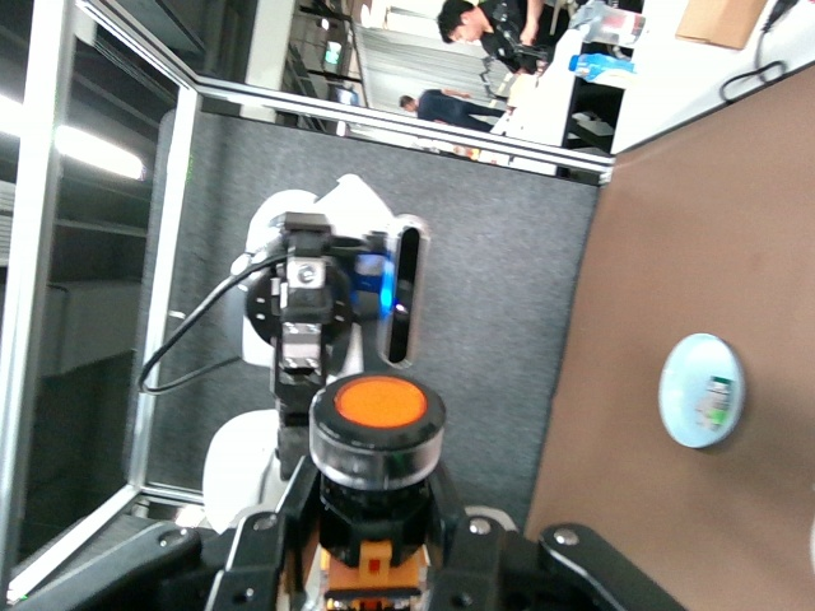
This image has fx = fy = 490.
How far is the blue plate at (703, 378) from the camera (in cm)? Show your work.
Physical size ≈ 18.1 cm
Opposite edges: (701, 334), (701, 447)
Apparent size = 447 − 334 = 113 px
Distance from the camera = focal length × physical size ÷ apparent size = 490 × 18.1 ÷ 113 = 78.5 cm
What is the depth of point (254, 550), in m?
0.107
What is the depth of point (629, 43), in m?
1.290
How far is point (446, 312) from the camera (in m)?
1.489
